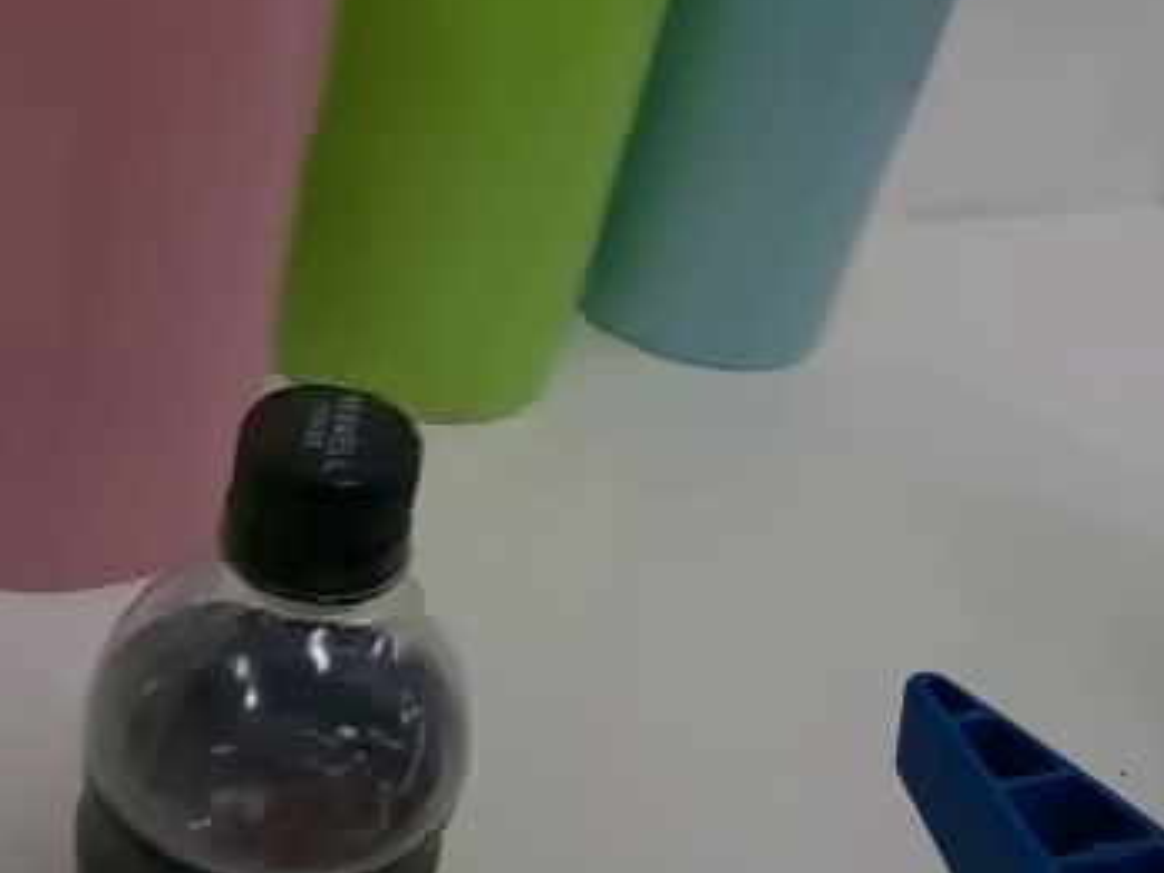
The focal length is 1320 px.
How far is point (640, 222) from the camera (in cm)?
63.5
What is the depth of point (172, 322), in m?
0.395
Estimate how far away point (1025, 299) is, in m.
0.811
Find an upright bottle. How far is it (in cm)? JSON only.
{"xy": [259, 851], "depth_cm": 20.9}
